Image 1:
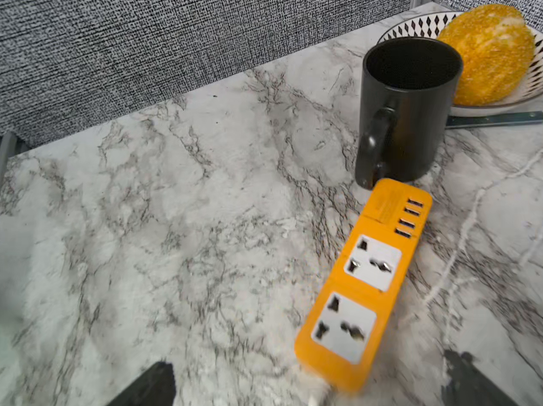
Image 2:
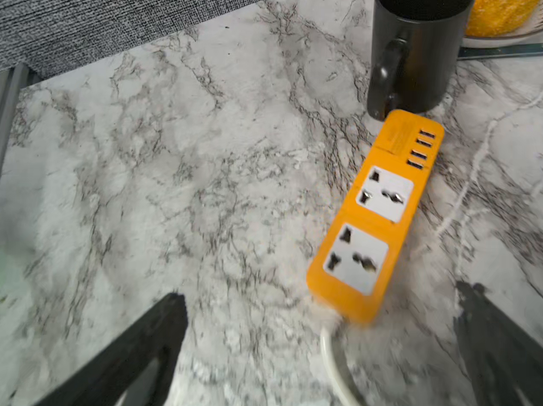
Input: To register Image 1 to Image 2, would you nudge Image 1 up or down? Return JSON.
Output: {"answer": "up"}
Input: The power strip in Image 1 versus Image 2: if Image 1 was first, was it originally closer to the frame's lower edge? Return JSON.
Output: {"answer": "yes"}
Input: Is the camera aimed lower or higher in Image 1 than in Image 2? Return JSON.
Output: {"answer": "higher"}
